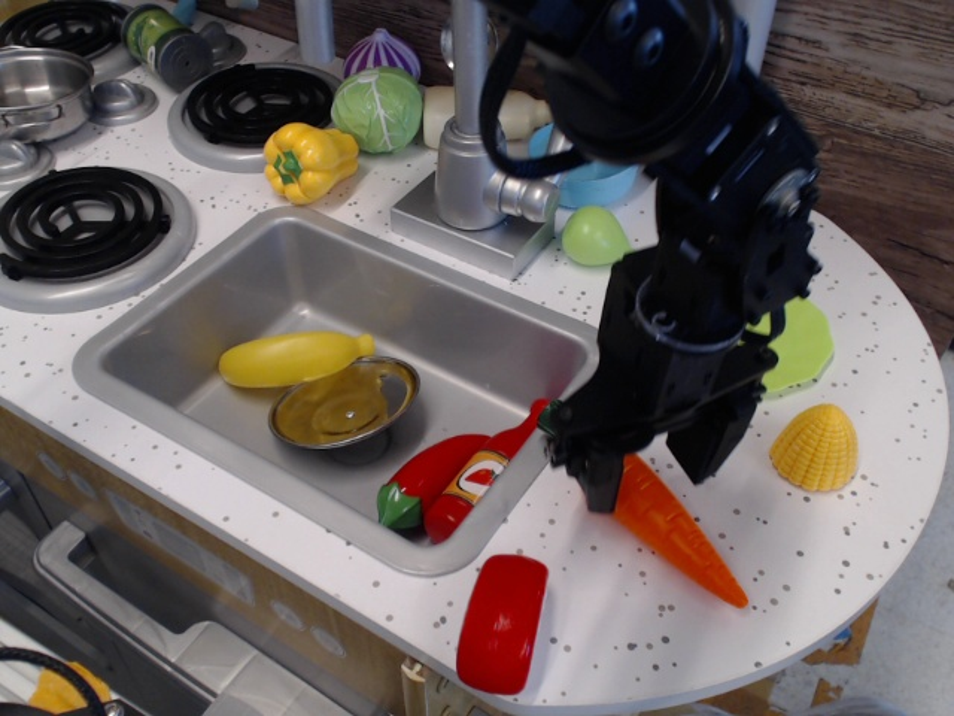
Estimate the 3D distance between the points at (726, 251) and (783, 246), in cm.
1.9
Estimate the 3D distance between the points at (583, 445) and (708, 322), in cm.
8.0
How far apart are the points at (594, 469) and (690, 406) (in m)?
0.046
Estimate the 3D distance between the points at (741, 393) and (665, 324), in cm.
7.7
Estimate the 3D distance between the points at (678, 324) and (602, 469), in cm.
7.1
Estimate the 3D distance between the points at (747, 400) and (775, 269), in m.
0.096
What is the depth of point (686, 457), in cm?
41.6
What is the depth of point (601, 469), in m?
0.361
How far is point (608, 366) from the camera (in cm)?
37.0
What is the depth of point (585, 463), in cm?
36.8
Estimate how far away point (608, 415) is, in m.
0.353
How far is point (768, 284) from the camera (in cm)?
29.8
